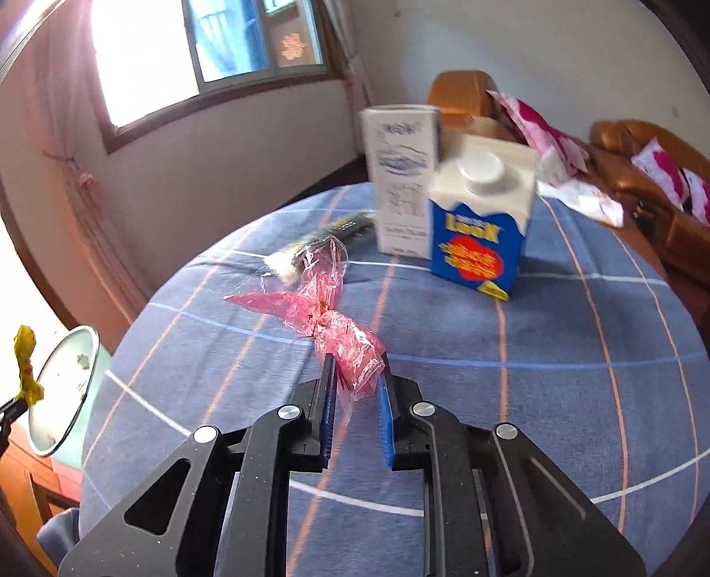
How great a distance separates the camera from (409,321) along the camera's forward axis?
0.617ft

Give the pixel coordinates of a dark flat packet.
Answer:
(326, 231)

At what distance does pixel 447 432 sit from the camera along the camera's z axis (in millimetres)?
65

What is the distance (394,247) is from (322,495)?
203mm

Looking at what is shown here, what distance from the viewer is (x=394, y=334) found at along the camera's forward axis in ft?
0.60

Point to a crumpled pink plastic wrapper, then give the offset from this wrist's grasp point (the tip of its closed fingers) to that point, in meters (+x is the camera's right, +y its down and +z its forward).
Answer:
(319, 310), offset (-0.018, -0.026, 0.015)

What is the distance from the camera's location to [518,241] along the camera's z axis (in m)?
0.15

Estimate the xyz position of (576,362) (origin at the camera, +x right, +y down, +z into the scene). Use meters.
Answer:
(0.151, 0.048, 0.133)

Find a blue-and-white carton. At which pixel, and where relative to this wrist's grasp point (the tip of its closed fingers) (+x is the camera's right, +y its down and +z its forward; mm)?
(480,221), offset (86, -83, 37)

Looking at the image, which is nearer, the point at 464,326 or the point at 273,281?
the point at 464,326

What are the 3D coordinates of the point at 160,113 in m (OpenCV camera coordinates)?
(-0.852, -0.795, 0.802)

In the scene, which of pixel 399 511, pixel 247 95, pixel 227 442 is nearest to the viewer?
pixel 227 442

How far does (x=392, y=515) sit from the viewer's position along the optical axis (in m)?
0.10

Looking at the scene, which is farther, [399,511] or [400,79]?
[400,79]

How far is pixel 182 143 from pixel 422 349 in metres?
1.37

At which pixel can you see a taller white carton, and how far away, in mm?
(402, 177), 195 mm

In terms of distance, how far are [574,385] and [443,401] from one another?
0.296 feet

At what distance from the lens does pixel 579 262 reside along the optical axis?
190 millimetres

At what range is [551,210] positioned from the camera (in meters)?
0.25

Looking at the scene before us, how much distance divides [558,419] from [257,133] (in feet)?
5.57

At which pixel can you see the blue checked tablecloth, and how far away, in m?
[554,399], 0.121 m

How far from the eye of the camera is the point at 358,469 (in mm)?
120
